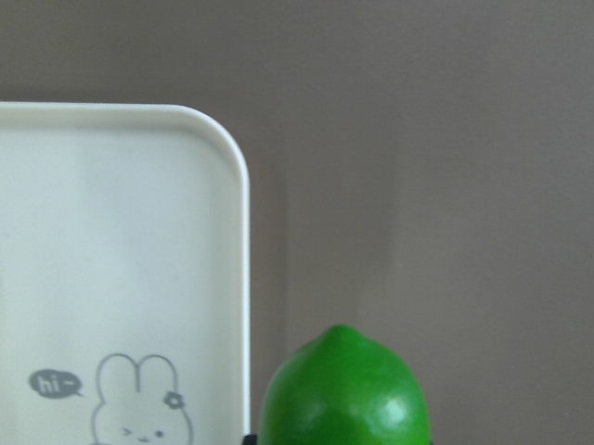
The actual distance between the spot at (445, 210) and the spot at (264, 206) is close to 0.087 m.
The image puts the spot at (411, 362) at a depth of 0.214 m.
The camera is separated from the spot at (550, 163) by 0.196 m.
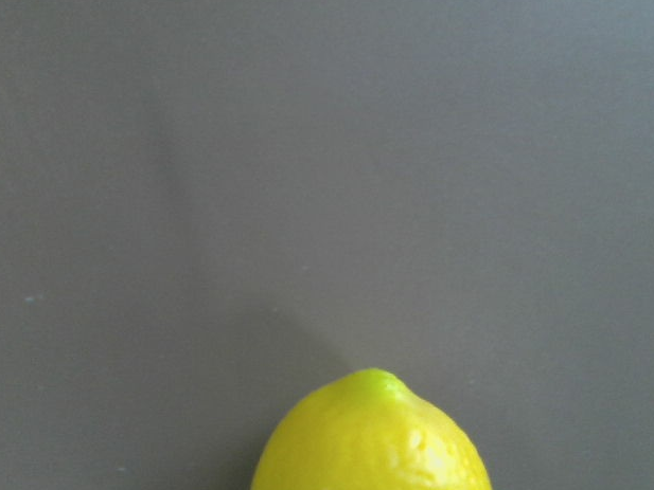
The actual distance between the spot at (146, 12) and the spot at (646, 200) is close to 0.181 m.
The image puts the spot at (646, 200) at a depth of 0.183 m.
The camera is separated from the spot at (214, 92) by 0.142 m.
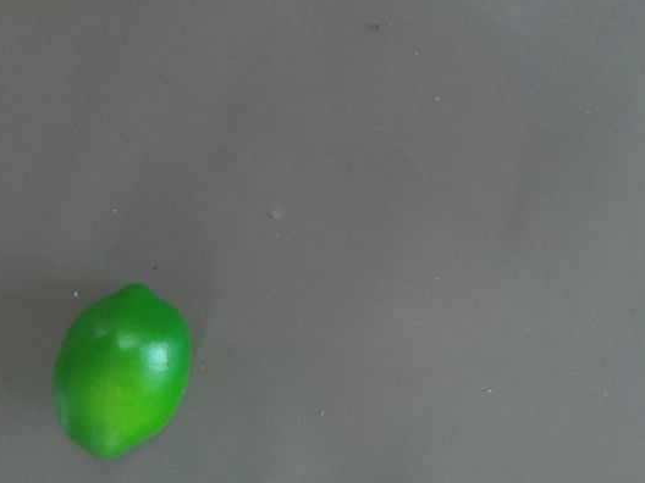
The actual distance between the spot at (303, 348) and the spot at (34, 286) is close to 0.130 m.
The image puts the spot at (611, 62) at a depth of 0.235 m.
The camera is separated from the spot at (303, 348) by 0.265 m.
